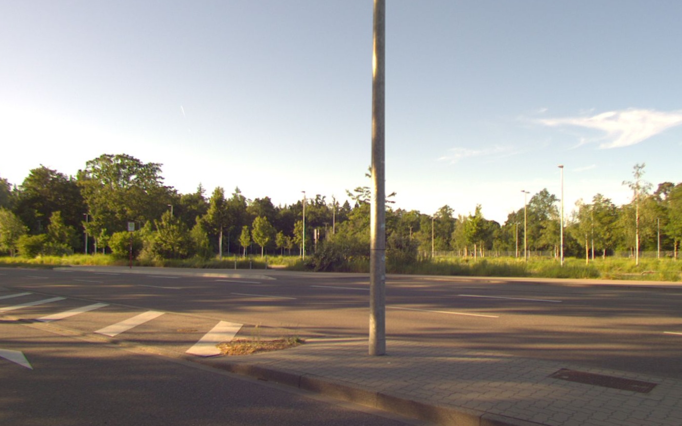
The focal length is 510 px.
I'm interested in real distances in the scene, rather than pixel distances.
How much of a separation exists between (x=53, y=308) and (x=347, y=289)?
30.4 ft

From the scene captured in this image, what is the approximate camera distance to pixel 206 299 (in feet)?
48.5

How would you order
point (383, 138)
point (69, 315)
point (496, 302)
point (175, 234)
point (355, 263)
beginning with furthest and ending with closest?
point (175, 234)
point (355, 263)
point (496, 302)
point (69, 315)
point (383, 138)

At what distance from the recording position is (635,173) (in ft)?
128

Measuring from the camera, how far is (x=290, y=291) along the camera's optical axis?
1723 centimetres

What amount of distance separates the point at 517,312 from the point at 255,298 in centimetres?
751

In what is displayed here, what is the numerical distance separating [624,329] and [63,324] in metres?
10.3

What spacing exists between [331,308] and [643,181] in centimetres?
3569

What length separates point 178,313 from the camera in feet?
37.4

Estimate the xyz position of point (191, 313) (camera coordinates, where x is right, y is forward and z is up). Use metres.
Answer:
(-3.45, 11.68, -2.26)

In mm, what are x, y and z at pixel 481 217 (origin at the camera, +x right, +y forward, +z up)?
(12862, 46553, -401)

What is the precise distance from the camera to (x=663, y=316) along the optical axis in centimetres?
994

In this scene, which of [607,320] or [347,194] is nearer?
[607,320]

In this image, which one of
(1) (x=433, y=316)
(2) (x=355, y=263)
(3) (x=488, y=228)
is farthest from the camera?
(3) (x=488, y=228)

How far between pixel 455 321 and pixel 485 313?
4.15ft

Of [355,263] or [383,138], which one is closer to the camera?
[383,138]

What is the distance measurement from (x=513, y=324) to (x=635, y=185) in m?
35.6

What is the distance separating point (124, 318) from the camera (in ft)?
35.2

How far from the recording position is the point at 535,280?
21.6 m

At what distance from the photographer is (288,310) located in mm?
12007

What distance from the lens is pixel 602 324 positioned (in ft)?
29.8

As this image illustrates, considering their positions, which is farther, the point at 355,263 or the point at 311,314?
the point at 355,263

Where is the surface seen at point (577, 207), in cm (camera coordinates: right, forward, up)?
(2536, 5486, 53)
